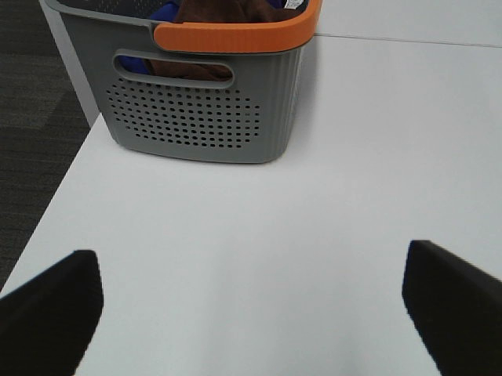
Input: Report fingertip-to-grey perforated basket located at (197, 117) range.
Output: 32 cm in a straight line.
